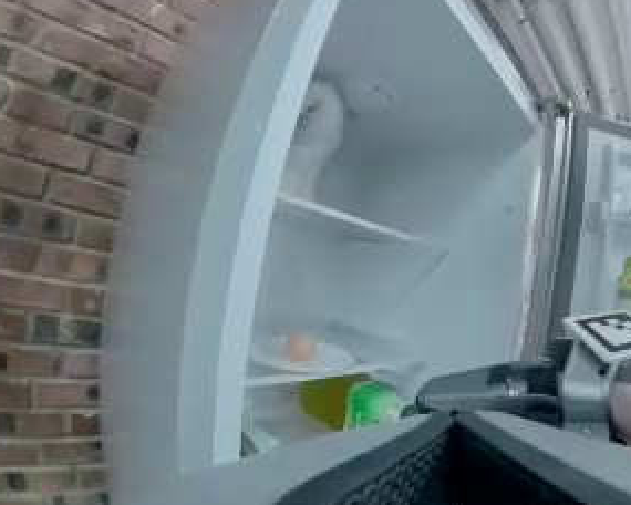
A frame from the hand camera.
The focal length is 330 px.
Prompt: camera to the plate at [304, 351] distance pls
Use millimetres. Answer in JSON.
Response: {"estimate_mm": 466}

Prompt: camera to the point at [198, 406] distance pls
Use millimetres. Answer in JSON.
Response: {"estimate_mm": 197}

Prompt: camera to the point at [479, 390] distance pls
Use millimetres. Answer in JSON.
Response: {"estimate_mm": 198}

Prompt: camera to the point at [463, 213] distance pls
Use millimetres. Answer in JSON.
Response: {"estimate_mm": 545}

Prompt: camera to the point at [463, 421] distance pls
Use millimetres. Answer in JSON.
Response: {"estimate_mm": 89}

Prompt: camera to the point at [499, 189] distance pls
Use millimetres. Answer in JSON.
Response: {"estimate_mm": 494}

